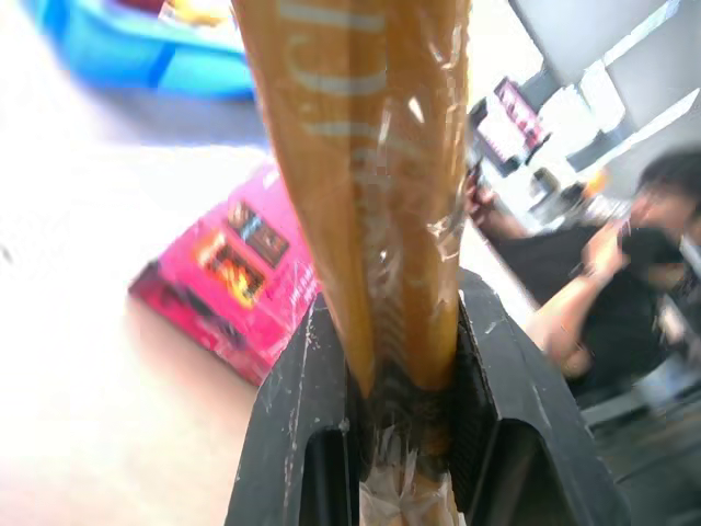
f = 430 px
(1) For this image, determine the depth of point column 409, row 503.
Solution: Estimated at 7cm.
(2) Tell me how far into the scene point column 138, row 356 sits, measured from the camera.
Solution: About 20cm from the camera.
(3) Based on this photo, what's the distance between point column 376, row 418 and point column 45, row 273?
Solution: Roughly 19cm in a straight line.
(4) What's the z-distance of point column 50, row 256 from the camera?
Solution: Somewhere near 20cm.
(5) what is distance of point column 376, row 418 to the camera
Solution: About 6cm.
(6) Estimate depth: point column 45, row 273.
Solution: It's about 19cm away.
(7) In terms of distance from the camera, does point column 451, row 487 exceed point column 590, row 362? True or false?
Solution: False
(8) Give the 3D distance separating point column 590, row 362 and point column 50, row 256.
Solution: About 91cm apart.
